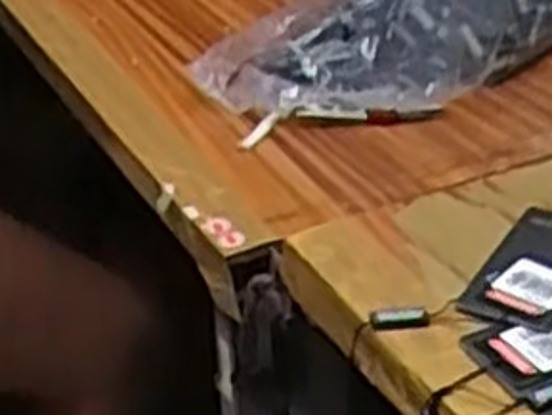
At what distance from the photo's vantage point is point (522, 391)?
1.800 ft

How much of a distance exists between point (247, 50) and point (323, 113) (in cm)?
9.0

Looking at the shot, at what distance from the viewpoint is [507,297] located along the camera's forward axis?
1.990ft

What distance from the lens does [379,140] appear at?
2.621 feet

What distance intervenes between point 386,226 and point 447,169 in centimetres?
9.9

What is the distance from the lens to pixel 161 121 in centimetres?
84.1

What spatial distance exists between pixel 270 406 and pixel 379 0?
28.8 centimetres

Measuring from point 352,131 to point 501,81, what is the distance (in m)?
0.121

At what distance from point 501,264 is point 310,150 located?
0.200 metres

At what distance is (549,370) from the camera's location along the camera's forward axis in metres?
0.559

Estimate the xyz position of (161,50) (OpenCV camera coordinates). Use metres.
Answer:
(-0.081, -0.111, 0.899)

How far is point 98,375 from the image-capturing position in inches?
45.22

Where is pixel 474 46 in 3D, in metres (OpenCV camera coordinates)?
(0.135, -0.109, 0.842)

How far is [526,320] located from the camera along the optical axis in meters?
0.590

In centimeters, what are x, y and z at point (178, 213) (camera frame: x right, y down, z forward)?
(-5.6, 0.3, 73.4)

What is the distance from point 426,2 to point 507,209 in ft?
0.798

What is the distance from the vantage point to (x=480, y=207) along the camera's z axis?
67.7cm

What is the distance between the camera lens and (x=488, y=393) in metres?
0.548
